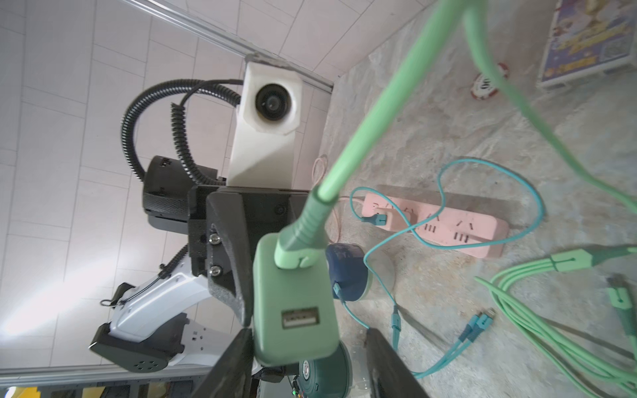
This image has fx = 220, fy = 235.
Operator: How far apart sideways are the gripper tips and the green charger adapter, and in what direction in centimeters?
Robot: Something like 0.6 centimetres left.
